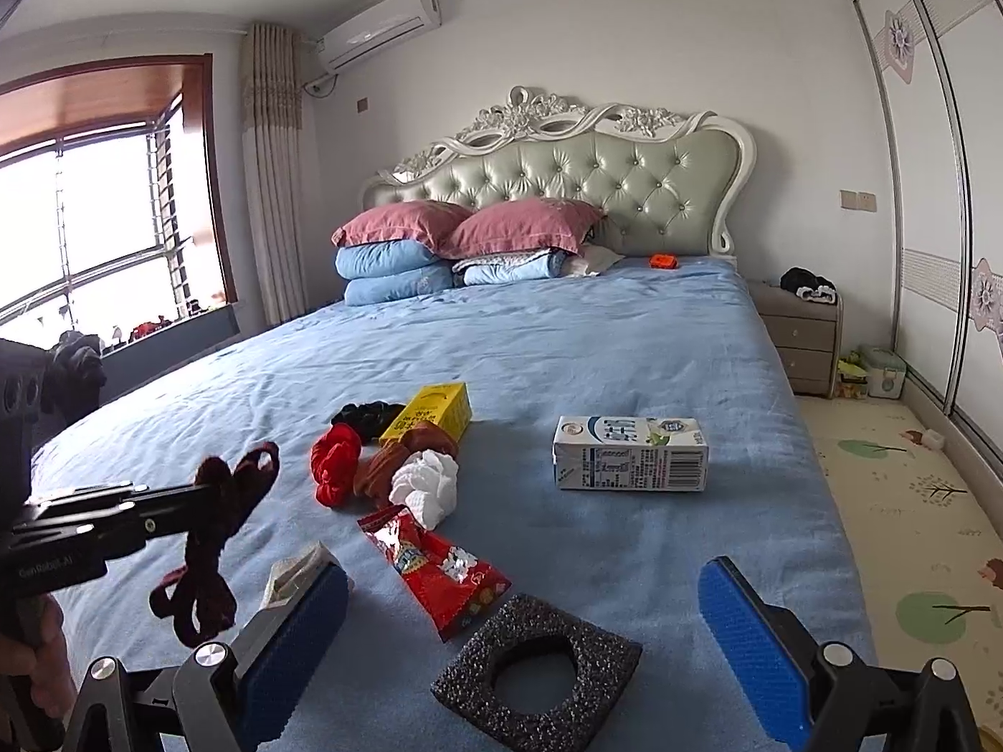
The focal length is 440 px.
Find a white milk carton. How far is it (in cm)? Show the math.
Location: (631, 454)
Edges: (552, 452), (709, 455)
Size in the image = sqrt((709 - 552)^2 + (455 - 452)^2) = 157 px
Actual size ≈ 11.1 cm
Depth = focal length * actual size / size in the image = 440 * 11.1 / 157 = 31.1 cm
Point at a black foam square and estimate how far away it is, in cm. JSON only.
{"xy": [538, 683], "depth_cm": 17.5}
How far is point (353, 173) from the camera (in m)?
2.233
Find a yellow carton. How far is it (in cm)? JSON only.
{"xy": [437, 407], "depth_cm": 39.9}
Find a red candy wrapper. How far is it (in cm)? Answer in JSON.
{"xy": [444, 576], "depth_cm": 22.2}
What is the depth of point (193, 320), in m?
1.762
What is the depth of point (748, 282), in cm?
170.6
